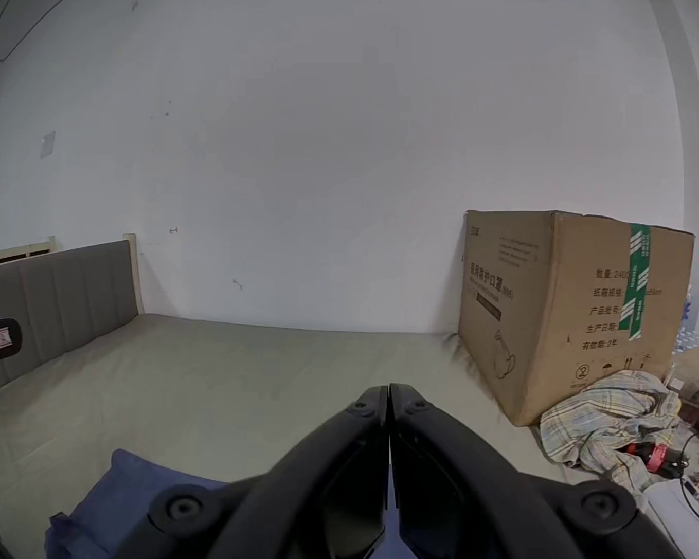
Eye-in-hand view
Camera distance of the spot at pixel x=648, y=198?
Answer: about 89.5 cm
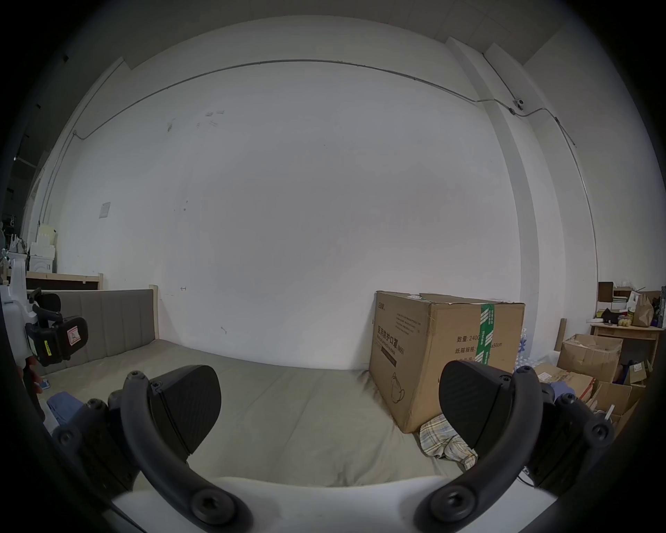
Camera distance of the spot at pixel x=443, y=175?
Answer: about 122.9 cm
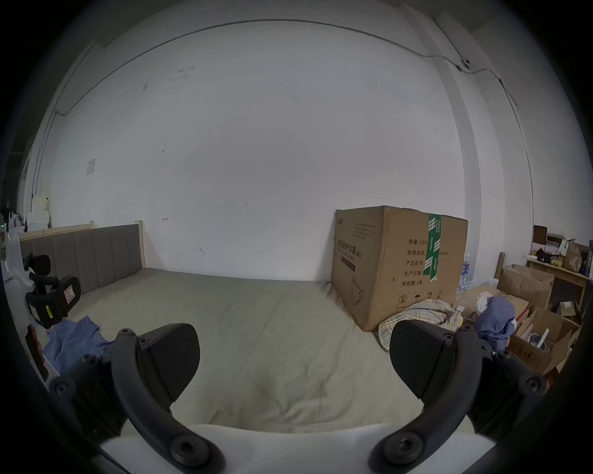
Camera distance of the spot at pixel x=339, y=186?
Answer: about 113.6 cm
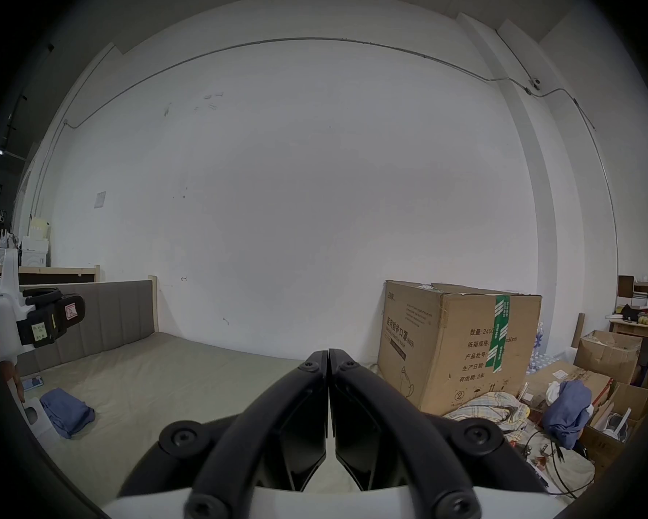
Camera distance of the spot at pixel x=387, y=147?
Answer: about 115.4 cm
